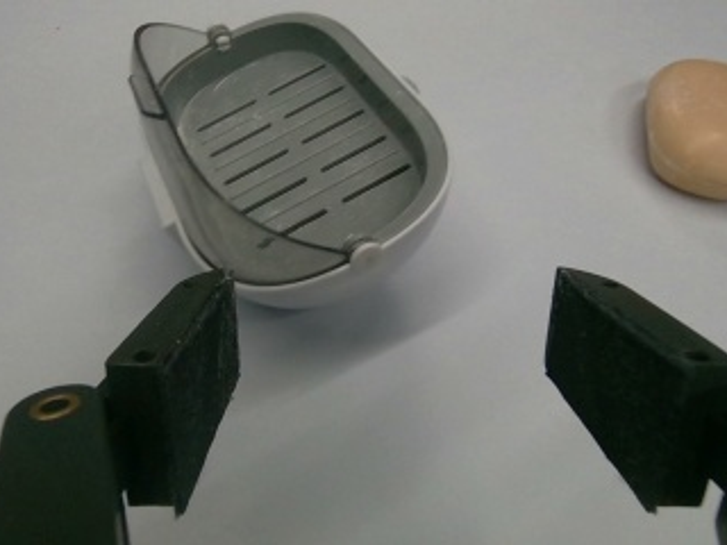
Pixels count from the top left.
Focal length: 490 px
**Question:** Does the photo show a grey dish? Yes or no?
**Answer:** Yes.

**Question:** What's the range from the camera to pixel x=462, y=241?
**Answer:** About 7.9 inches.

